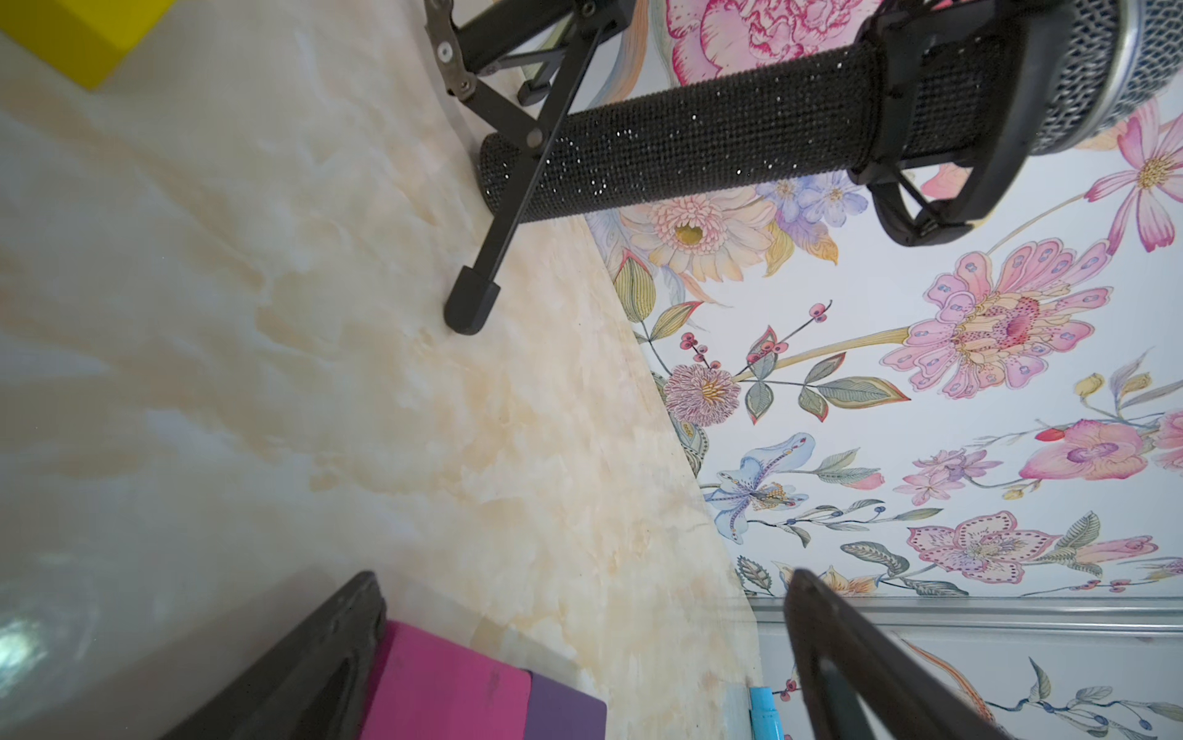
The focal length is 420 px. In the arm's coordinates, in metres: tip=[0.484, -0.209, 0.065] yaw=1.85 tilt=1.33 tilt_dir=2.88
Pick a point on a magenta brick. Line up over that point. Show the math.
Magenta brick: at (448, 686)
Spot straight below the gripper: (410, 598)
Offset right in the picture ≈ 0.003 m
Offset up in the picture ≈ -0.018 m
Picture right, in the arm's axes = (cos(yaw), sin(yaw)) = (cos(1.85), sin(1.85)) = (-0.276, 0.961)
Picture up, in the arm's axes = (-sin(yaw), cos(yaw)) = (-0.961, -0.276)
Move = offset right × picture right + offset up × picture up = 0.003 × (-0.276, 0.961) + (-0.018) × (-0.961, -0.276) = (0.016, 0.008) m
Target = tip + move = (0.484, -0.209) + (0.016, 0.008) = (0.500, -0.201) m
Length of the move = √(0.016² + 0.008²) = 0.018 m
Already lined up (within 0.02 m)? 0.018 < 0.02, so yes
